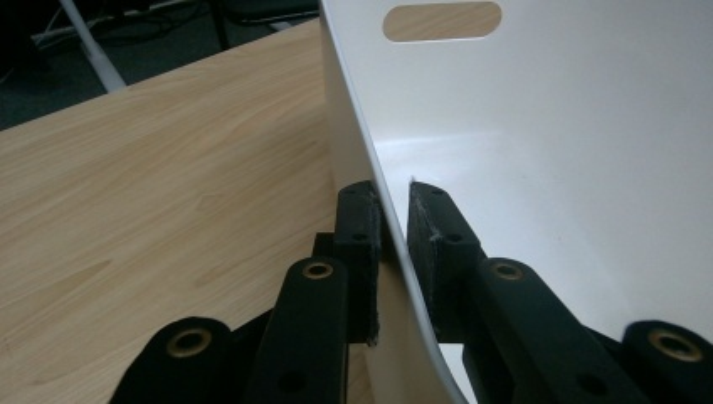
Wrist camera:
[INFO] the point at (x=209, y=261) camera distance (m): 0.241
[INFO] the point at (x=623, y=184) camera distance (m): 0.229
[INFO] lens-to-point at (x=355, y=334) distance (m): 0.080
